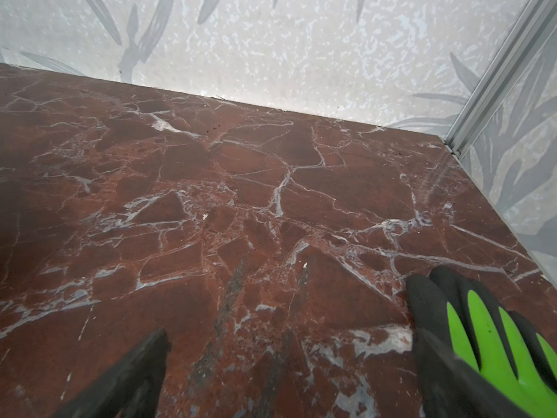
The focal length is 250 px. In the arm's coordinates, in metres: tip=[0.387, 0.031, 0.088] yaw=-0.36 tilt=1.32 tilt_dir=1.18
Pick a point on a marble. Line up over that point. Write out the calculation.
Marble: pixel (243, 226)
Going straight down, the gripper lands at: (265, 398)
Offset right in the image ~ -0.029 m
Offset up in the image ~ 0.122 m
Image right, in the arm's axes = (cos(yaw), sin(yaw)) = (cos(-0.36), sin(-0.36)) = (0.936, -0.352)
Image up, in the arm's axes = (-sin(yaw), cos(yaw)) = (0.352, 0.936)
Move = offset right * image right + offset up * image up = -0.029 * (0.936, -0.352) + 0.122 * (0.352, 0.936) = (0.016, 0.124) m
Goal = tip + move = (0.387, 0.031) + (0.016, 0.124) = (0.403, 0.155) m
Length of the move = sqrt(0.016**2 + 0.124**2) = 0.125 m
Lined up before moving (within 0.02 m)? 0.125 >= 0.02, so no
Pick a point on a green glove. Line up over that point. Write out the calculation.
Green glove: pixel (504, 374)
Going straight down, the gripper lands at: (265, 398)
Offset right in the image ~ 0.145 m
Offset up in the image ~ 0.011 m
Image right, in the arm's axes = (cos(yaw), sin(yaw)) = (cos(-0.36), sin(-0.36)) = (0.936, -0.352)
Image up, in the arm's axes = (-sin(yaw), cos(yaw)) = (0.352, 0.936)
Move = offset right * image right + offset up * image up = 0.145 * (0.936, -0.352) + 0.011 * (0.352, 0.936) = (0.140, -0.041) m
Goal = tip + move = (0.387, 0.031) + (0.140, -0.041) = (0.527, -0.010) m
Length of the move = sqrt(0.140**2 + (-0.041)**2) = 0.146 m
Lined up before moving (within 0.02 m)? 0.146 >= 0.02, so no
